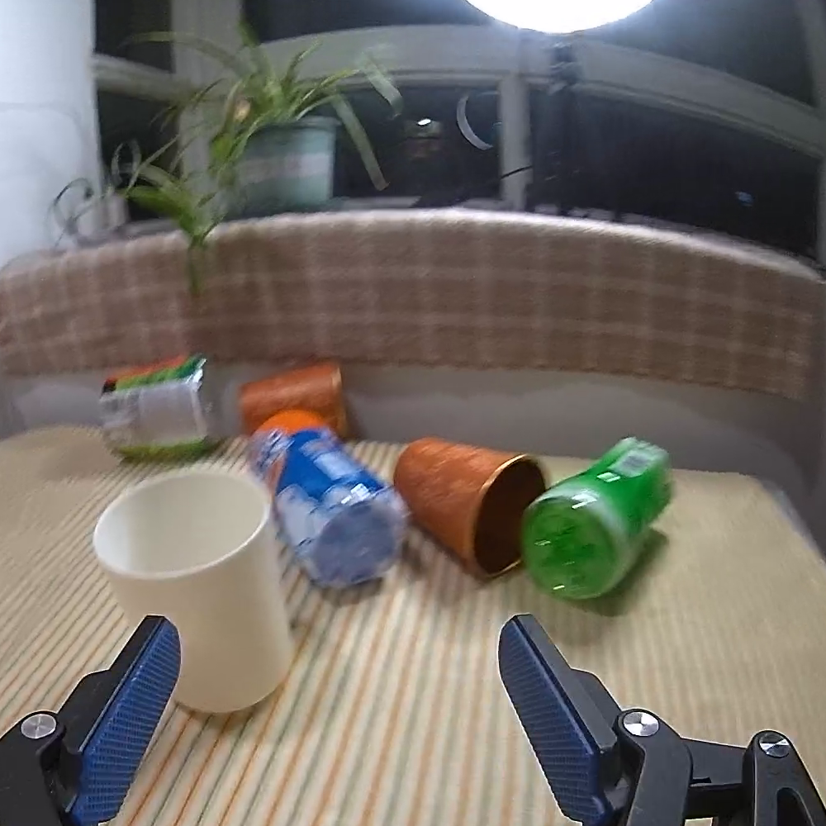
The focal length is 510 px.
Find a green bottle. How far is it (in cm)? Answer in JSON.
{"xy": [586, 531], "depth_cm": 24.1}
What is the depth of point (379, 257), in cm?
38.8
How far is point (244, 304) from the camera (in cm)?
43.8
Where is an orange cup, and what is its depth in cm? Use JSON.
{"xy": [466, 494], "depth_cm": 26.4}
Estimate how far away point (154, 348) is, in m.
0.48
